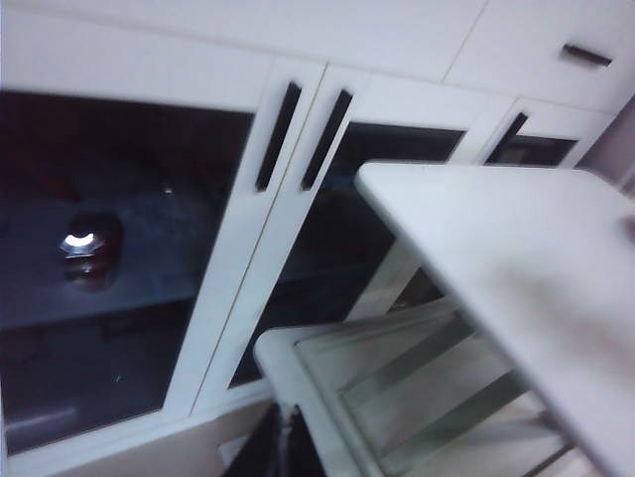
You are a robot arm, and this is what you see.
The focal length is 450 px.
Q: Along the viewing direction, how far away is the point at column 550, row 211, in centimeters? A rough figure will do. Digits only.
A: 73
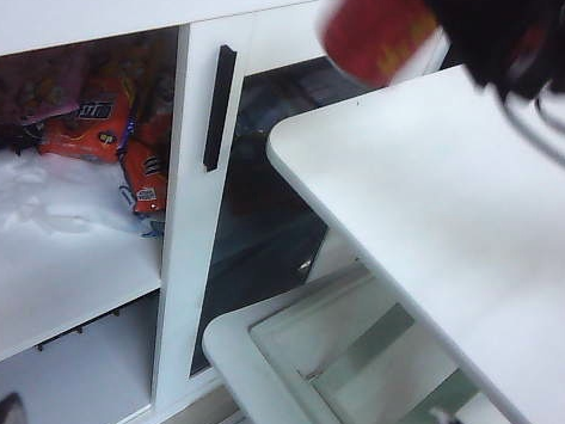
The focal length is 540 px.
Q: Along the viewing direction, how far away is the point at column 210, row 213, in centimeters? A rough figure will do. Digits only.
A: 68
